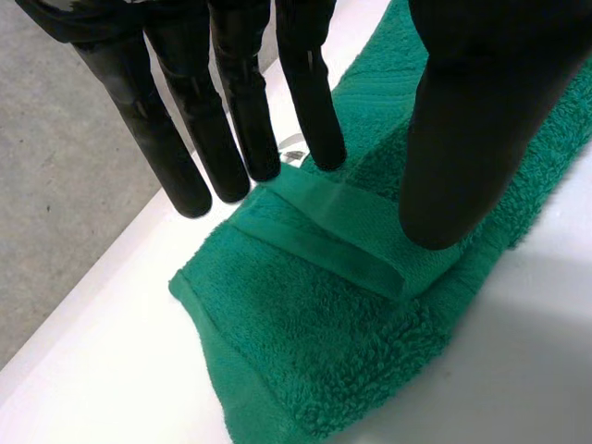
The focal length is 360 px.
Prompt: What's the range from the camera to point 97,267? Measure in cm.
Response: 53.6

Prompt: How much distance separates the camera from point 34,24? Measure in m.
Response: 0.494

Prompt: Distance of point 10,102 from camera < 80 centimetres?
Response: yes

